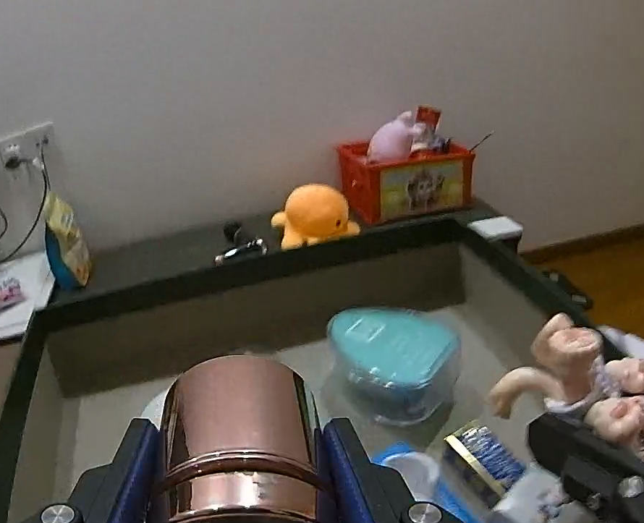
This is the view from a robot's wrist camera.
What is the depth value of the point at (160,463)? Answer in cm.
8.6 centimeters
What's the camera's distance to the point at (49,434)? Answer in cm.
18.8 centimeters
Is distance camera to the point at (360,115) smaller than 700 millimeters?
no
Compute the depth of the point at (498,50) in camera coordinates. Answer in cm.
126.9 centimeters
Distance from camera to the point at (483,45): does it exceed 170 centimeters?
no
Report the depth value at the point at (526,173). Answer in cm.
151.4 centimeters
